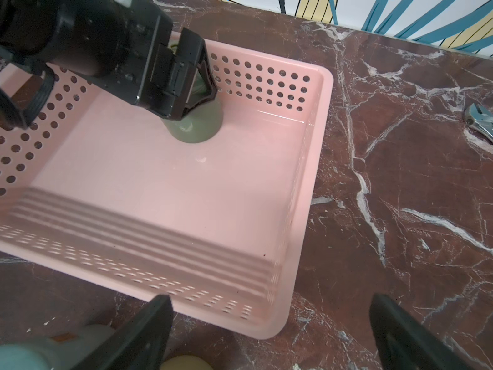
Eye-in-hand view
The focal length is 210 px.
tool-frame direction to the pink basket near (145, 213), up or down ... Down.
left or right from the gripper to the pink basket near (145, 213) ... Left.
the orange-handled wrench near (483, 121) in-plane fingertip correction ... 31.8 cm right, then 2.6 cm up.
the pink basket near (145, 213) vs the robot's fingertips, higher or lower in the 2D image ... Higher.
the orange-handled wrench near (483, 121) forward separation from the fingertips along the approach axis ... 26.3 cm.
